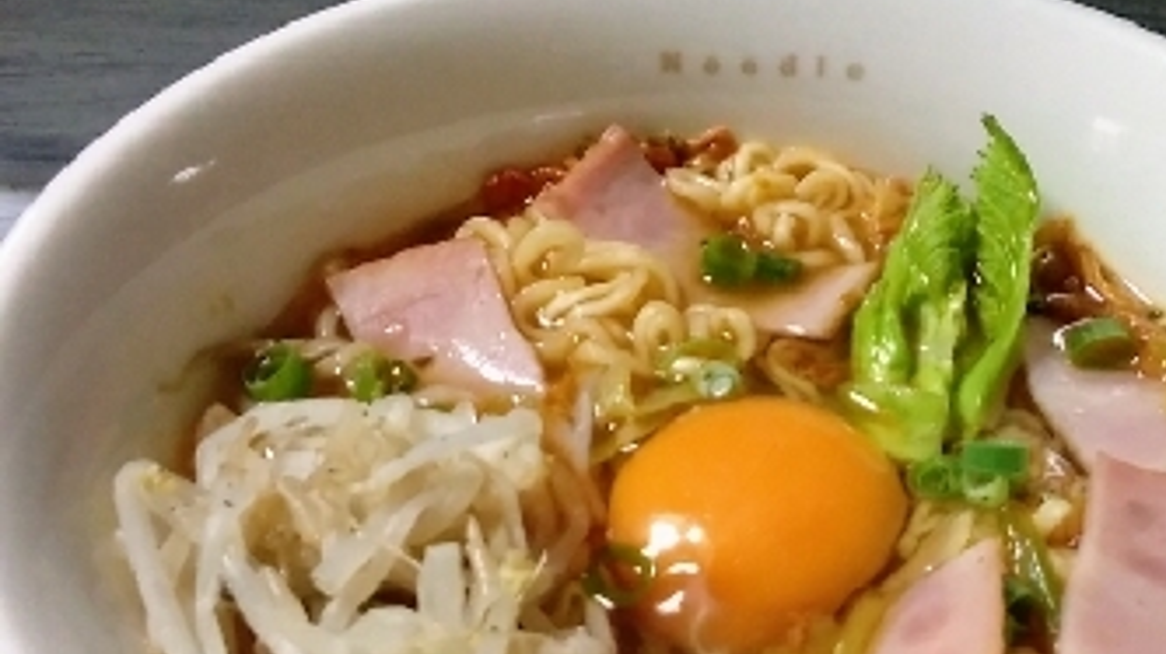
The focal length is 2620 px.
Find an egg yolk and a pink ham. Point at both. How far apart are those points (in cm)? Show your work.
Egg yolk: at (754, 522), depth ≈ 35.2 cm
Pink ham: at (1153, 638), depth ≈ 33.9 cm
Gap in the image plane ≈ 5.4 cm
Depth gap = 35.2 - 33.9 = 1.3 cm
Total distance = sqrt(gap in the image plane^2 + depth gap^2) = sqrt(5.4^2 + 1.3^2) = 5.6 cm
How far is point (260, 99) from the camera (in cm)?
35.0
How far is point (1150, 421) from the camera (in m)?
0.367
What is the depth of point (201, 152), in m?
0.344
